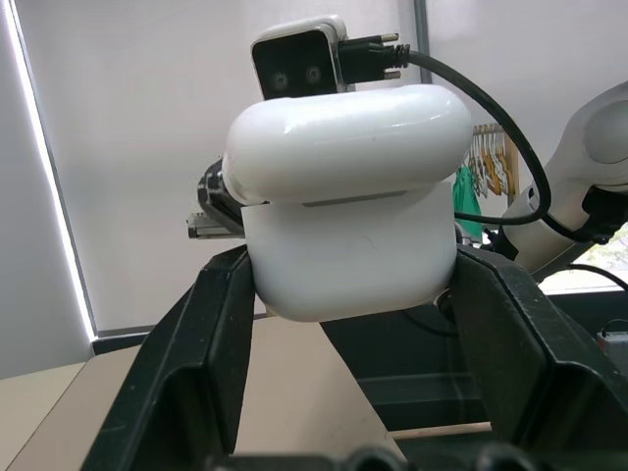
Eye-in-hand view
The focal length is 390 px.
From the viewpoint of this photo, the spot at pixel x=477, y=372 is 82 mm away.
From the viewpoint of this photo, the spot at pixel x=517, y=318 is 67 mm away.
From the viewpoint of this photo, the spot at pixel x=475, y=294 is 85 mm away.
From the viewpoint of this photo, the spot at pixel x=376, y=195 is 86 mm away.
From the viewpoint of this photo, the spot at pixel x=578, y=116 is 264 mm away.
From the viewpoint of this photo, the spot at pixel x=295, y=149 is 73 mm away.
